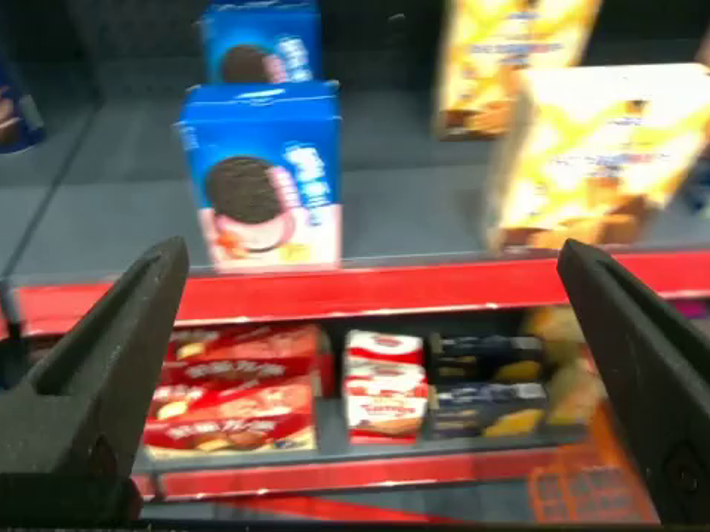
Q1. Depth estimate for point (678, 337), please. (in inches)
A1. 3

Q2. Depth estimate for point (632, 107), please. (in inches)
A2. 12

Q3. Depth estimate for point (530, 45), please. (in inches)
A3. 17

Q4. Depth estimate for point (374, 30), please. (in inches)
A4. 21

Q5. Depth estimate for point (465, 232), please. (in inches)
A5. 16

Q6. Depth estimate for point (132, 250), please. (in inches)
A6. 15

